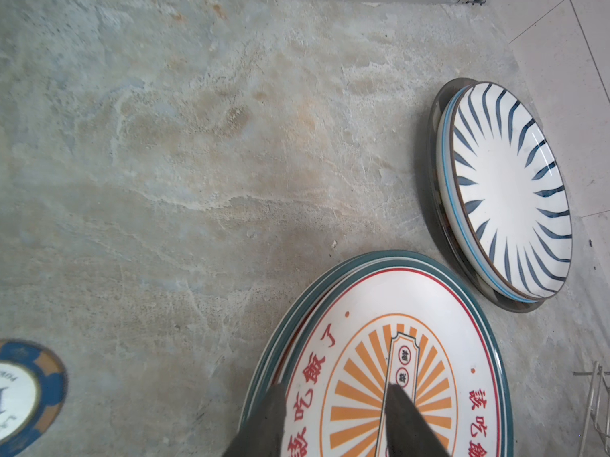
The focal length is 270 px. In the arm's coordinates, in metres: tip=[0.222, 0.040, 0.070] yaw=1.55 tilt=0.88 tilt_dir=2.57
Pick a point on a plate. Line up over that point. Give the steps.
Plate: pixel (502, 188)
Going straight down, the gripper lands at: (295, 375)
Error right in the image ~ 0.206 m
Error up in the image ~ 0.134 m
Image right, in the arm's axes = (cos(yaw), sin(yaw)) = (cos(1.55), sin(1.55)) = (0.021, 1.000)
Image up, in the arm's axes = (-sin(yaw), cos(yaw)) = (-1.000, 0.021)
Move = error right * image right + error up * image up = 0.206 * (0.021, 1.000) + 0.134 * (-1.000, 0.021) = (-0.130, 0.209) m
Target = tip + move = (0.222, 0.040) + (-0.130, 0.209) = (0.092, 0.249) m
Distance to move = sqrt((-0.130)**2 + 0.209**2) = 0.246 m
Lined up before the move (within 0.02 m)? 0.246 >= 0.02, so no
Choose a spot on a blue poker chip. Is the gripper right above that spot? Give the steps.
Blue poker chip: pixel (23, 391)
Going straight down, the gripper lands at: (295, 375)
Error right in the image ~ -0.097 m
Error up in the image ~ 0.000 m
Image right, in the arm's axes = (cos(yaw), sin(yaw)) = (cos(1.55), sin(1.55)) = (0.021, 1.000)
Image up, in the arm's axes = (-sin(yaw), cos(yaw)) = (-1.000, 0.021)
Move = error right * image right + error up * image up = -0.097 * (0.021, 1.000) + 0.000 * (-1.000, 0.021) = (-0.002, -0.097) m
Target = tip + move = (0.222, 0.040) + (-0.002, -0.097) = (0.220, -0.057) m
Distance to move = sqrt((-0.002)**2 + (-0.097)**2) = 0.097 m
Lined up (within 0.02 m)? 0.097 >= 0.02, so no
